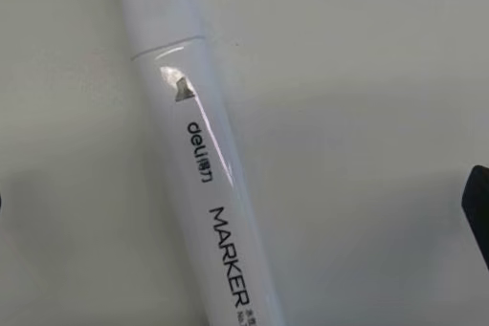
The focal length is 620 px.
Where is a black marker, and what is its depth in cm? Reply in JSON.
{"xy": [214, 239], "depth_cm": 12.6}
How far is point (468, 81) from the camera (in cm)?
13.5
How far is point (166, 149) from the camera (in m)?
0.126
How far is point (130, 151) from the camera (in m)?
0.140
